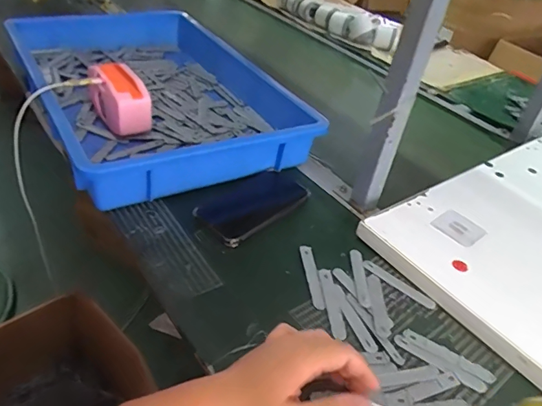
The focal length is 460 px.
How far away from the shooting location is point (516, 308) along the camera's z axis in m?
0.564

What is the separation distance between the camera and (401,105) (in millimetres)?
578

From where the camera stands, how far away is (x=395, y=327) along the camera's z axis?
0.515m

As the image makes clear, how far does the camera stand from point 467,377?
47.9cm

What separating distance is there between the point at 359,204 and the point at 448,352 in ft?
0.780

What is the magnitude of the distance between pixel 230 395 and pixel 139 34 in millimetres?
1030

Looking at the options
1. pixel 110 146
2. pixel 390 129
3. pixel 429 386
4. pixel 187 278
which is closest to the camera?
pixel 429 386

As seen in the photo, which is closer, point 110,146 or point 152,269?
point 152,269

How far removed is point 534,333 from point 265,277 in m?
0.323

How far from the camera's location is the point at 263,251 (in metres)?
0.580

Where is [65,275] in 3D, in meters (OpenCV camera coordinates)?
(-0.729, 0.257, 1.592)

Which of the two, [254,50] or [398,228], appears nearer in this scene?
[398,228]

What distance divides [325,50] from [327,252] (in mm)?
919

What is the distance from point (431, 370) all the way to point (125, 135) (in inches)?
21.61

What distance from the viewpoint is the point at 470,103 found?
3.523 feet

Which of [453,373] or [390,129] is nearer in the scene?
[453,373]

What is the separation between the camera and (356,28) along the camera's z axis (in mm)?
1302

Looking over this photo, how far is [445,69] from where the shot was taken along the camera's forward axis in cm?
119.5

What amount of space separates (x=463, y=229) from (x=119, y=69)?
59.2 centimetres

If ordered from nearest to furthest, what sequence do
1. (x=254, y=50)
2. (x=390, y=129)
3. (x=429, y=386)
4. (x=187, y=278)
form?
(x=429, y=386)
(x=187, y=278)
(x=390, y=129)
(x=254, y=50)

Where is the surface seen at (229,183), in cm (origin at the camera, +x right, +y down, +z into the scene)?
(-6.2, -2.9, 68.1)

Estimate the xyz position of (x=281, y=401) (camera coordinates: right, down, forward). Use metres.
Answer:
(0.008, 0.157, 0.363)

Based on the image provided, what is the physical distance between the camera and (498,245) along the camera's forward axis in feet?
2.060
